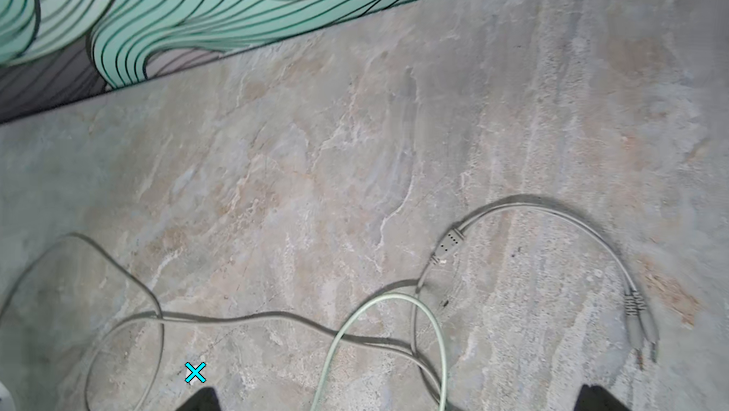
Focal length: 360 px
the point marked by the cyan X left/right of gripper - Left.
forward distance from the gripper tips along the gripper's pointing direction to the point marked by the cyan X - 17.3 centimetres.
